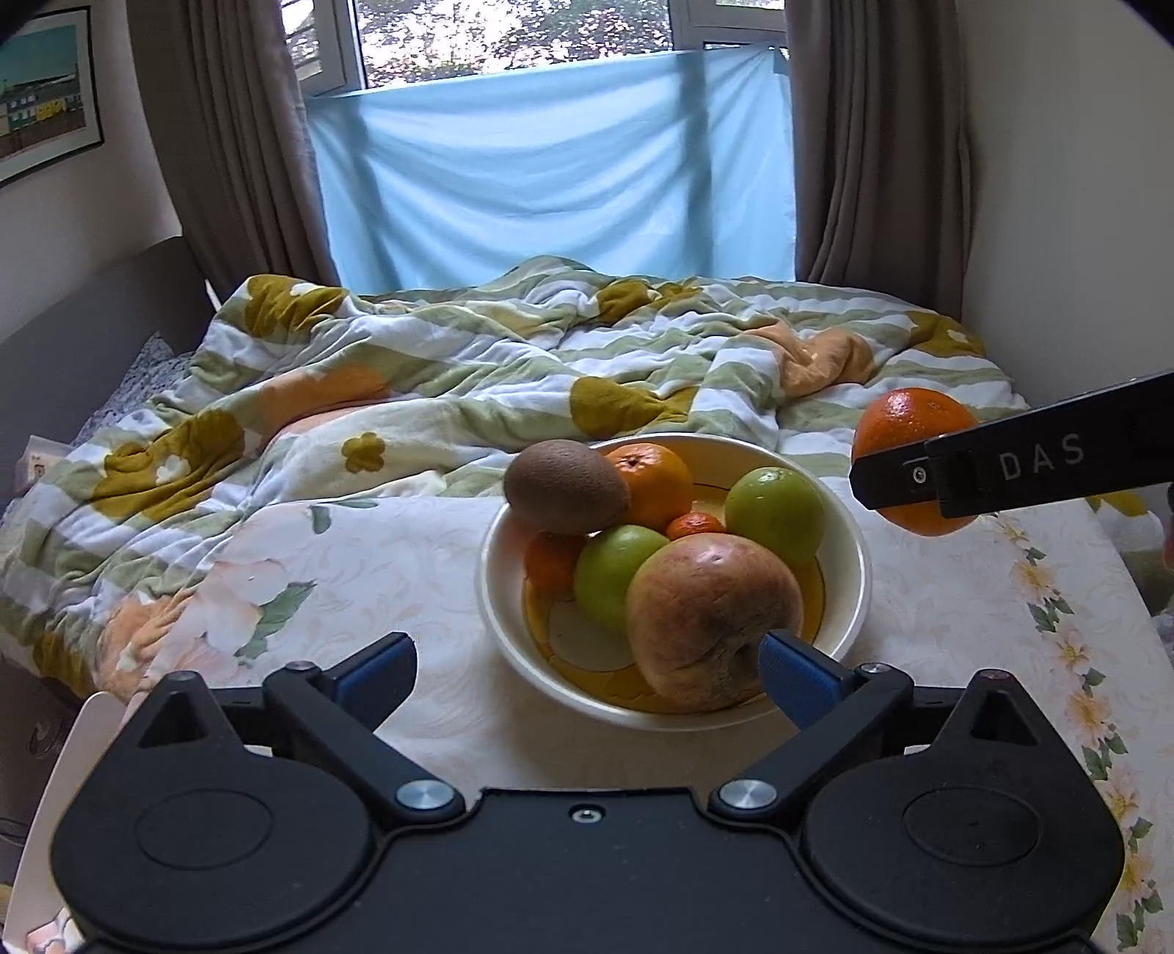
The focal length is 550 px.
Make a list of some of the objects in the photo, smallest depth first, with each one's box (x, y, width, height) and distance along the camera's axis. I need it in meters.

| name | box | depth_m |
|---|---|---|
| red apple | [627, 534, 176, 179] | 0.184 |
| green apple | [574, 525, 95, 108] | 0.239 |
| brown kiwi | [503, 440, 127, 95] | 0.249 |
| green apple | [725, 467, 100, 100] | 0.253 |
| white bowl | [477, 433, 395, 298] | 0.326 |
| grey curtain | [787, 0, 182, 316] | 0.958 |
| patterned pillow | [72, 333, 120, 114] | 0.994 |
| light blue cloth | [307, 46, 488, 248] | 1.177 |

